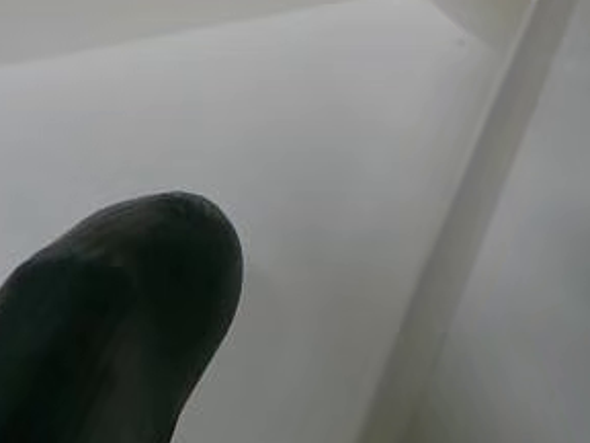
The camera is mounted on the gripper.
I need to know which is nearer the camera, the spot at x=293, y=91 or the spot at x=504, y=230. The spot at x=504, y=230
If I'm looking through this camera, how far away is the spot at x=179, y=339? Around 0.084 m
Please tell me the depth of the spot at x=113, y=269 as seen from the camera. Around 0.074 m
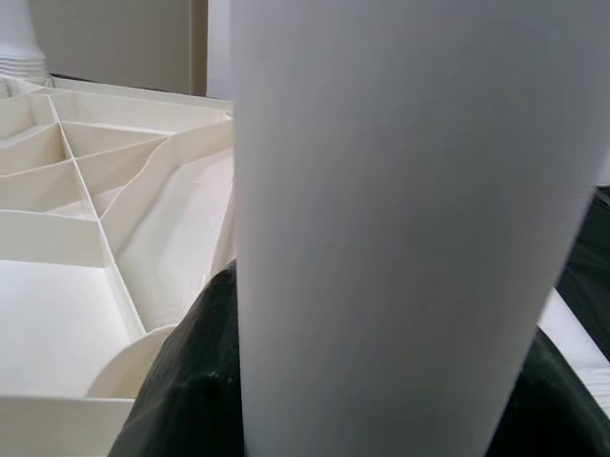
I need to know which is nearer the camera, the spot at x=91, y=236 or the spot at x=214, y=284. The spot at x=214, y=284
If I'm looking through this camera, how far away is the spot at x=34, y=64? Around 0.408 m
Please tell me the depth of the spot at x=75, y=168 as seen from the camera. Around 0.292 m
